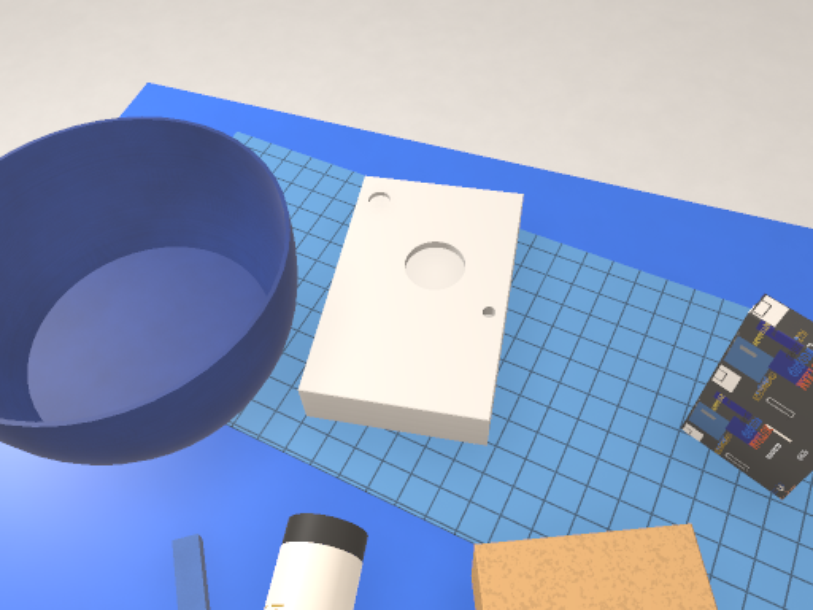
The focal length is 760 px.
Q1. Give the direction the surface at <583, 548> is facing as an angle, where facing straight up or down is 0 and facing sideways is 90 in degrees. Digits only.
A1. 0

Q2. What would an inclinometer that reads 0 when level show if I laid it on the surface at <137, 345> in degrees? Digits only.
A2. 0

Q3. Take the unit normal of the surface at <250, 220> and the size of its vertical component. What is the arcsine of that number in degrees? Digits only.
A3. 18

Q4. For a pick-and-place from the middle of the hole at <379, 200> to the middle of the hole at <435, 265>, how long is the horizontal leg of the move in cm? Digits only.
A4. 7

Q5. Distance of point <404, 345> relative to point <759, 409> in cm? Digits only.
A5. 20

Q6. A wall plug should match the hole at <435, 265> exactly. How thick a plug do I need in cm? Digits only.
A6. 4

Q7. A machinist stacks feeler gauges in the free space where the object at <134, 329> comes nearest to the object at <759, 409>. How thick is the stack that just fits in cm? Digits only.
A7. 23

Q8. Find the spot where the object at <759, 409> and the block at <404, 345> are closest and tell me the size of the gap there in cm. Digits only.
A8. 11

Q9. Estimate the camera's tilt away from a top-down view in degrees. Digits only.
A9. 35

